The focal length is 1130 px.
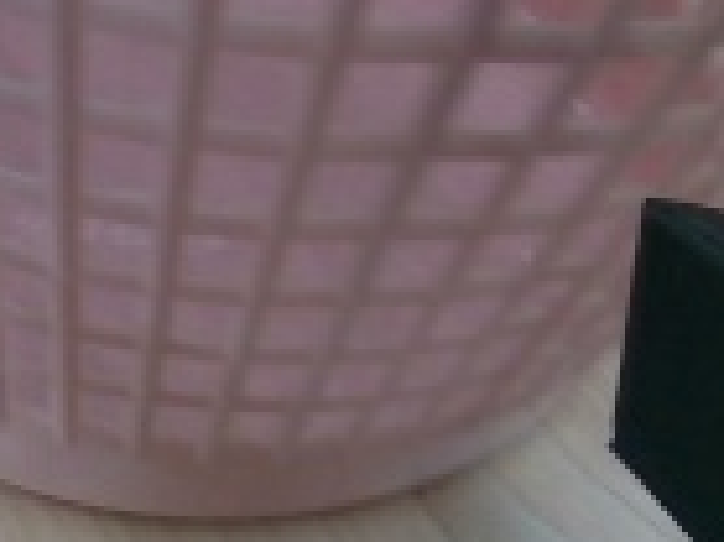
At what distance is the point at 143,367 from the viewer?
0.461 feet

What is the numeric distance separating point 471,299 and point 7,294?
0.055 m

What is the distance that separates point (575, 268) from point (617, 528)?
2.81 inches

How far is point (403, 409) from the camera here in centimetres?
16.6

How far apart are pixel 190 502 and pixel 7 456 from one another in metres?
0.028

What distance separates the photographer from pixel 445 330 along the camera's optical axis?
15.1 cm

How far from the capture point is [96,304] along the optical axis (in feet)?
0.430

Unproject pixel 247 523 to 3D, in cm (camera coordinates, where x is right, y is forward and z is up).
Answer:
(-1.8, 17.7, -3.9)

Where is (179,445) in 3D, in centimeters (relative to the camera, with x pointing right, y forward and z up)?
(-2.6, 15.8, -2.4)

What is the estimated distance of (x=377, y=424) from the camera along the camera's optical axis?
0.547ft

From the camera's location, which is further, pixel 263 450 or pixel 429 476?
pixel 429 476

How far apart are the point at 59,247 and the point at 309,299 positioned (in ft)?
0.098

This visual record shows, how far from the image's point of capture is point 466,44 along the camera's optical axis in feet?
0.285

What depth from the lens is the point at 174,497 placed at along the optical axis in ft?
0.551

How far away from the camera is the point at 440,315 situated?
14.8 centimetres

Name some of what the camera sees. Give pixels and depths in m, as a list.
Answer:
- basket wall [195, 28]: 0.080 m

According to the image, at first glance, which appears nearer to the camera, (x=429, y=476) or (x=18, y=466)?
(x=18, y=466)
